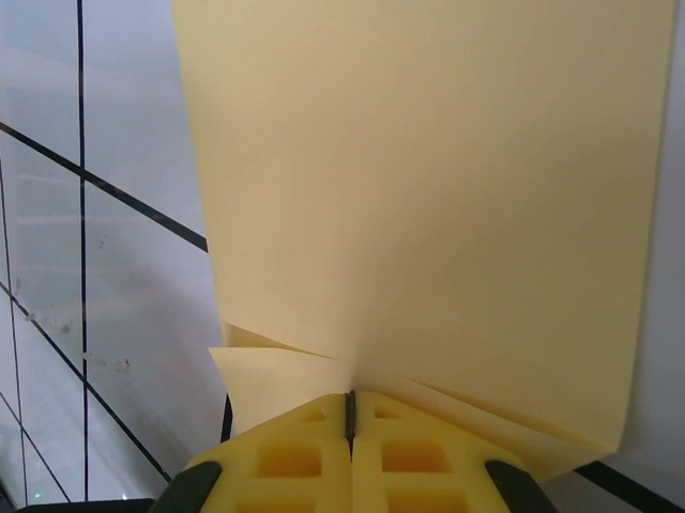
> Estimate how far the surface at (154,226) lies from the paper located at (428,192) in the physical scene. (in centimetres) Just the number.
9.7
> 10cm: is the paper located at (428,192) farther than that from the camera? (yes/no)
No
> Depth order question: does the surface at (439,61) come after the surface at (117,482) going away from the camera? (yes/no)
No
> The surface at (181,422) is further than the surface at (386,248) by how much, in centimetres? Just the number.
6.3
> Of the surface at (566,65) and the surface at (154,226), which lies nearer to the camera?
surface at (566,65)
